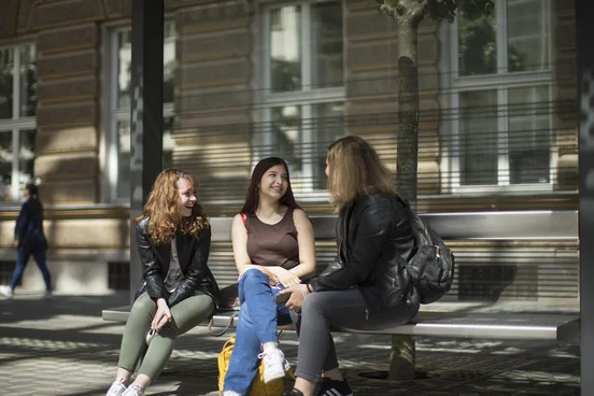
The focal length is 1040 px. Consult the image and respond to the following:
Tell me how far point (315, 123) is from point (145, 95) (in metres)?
1.31

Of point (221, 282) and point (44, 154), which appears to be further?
point (44, 154)

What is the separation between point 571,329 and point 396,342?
148cm

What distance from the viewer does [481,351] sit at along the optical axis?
8.37 m

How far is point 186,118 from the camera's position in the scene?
26.7 ft

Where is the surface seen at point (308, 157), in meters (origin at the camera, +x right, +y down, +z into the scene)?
(0.08, -0.30, 7.70)

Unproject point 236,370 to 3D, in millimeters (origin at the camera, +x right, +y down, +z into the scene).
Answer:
(-330, 937, 5604)

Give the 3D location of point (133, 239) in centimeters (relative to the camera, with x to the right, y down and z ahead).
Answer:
(-110, 28, 695)

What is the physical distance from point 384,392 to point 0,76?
13.8 metres

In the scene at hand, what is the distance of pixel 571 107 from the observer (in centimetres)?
629

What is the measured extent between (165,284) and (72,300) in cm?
864

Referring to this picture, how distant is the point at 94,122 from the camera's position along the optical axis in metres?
16.6

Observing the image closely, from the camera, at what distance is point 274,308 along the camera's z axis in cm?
567

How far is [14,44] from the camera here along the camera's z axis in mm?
17887

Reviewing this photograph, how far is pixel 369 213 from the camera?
218 inches

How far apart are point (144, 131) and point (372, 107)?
1.59 meters

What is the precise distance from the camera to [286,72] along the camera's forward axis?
8.53 m

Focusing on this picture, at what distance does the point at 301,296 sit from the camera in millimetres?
5665

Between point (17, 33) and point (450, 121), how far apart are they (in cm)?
1224

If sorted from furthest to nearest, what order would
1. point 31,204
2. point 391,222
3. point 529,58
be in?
point 31,204
point 529,58
point 391,222

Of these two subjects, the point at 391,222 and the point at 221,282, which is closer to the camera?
the point at 391,222

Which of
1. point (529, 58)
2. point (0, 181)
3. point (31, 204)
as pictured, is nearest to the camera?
point (529, 58)

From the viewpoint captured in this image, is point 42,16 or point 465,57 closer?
point 465,57
